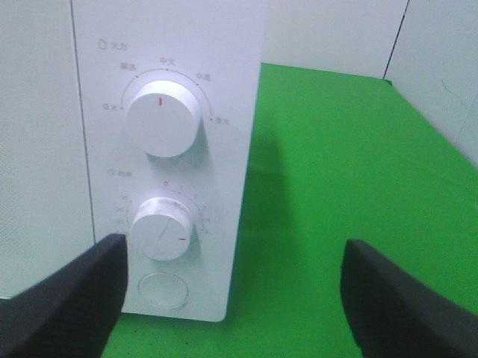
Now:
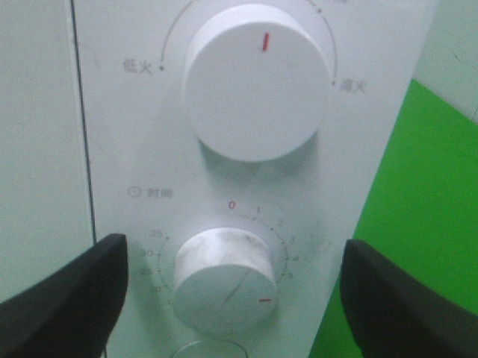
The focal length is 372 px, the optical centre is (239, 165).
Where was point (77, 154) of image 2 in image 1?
[81, 150]
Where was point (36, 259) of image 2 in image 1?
[60, 207]
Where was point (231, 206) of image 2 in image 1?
[165, 184]
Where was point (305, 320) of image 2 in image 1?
[221, 263]
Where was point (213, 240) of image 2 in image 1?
[154, 202]
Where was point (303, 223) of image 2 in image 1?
[209, 197]
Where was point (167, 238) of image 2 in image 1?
[131, 200]
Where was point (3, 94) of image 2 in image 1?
[46, 118]
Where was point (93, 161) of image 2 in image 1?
[89, 154]
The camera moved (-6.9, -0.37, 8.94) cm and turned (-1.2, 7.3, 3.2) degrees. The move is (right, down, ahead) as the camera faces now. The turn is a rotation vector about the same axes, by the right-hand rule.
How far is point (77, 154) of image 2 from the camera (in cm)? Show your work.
Match in image 1: (81, 150)
Lens distortion: small
Without the rotation = (81, 150) rotated by (1.2, -7.3, -3.2) degrees = (20, 152)
Shift in x = 20 − 77 = -57 px
Pixels from centre = 20 − 239 = -219 px
Depth = (focal length × move right − pixels from centre × move ahead) ÷ shift = (372 × (-6.9) − (-219) × 8.94) ÷ (-57) = (-2566.8 − (-1957.86)) ÷ (-57) = -608.94 ÷ (-57) = 10.7 cm
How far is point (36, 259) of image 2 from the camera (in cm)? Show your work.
Match in image 1: (60, 207)
Lens distortion: small
Without the rotation = (60, 207) rotated by (1.2, -7.3, -3.2) degrees = (1, 214)
Shift in y = 214 − 259 = -45 px
Pixels from centre = 214 − 165 = 49 px
Depth = (focal length × move down − pixels from centre × move ahead) ÷ shift = (372 × (-0.37) − 49 × 8.94) ÷ (-45) = (-137.64 − 438.06) ÷ (-45) = -575.7 ÷ (-45) = 12.8 cm
